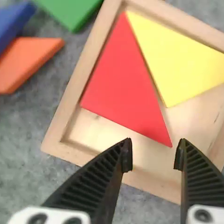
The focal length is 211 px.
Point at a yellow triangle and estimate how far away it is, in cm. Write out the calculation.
Pixel: (180, 60)
Endpoints: (162, 99), (190, 38)
Size in the image = sqrt((190 - 162)^2 + (99 - 38)^2) = 67 px
True size ≈ 4.8 cm
Depth = focal length * true size / size in the image = 211 * 4.8 / 67 = 15.1 cm
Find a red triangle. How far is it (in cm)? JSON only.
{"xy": [124, 84], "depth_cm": 14.8}
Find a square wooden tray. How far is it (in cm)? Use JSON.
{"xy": [59, 132], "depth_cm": 14.4}
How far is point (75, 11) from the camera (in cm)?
13.7
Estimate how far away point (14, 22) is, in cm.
12.7
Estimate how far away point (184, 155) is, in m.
0.109
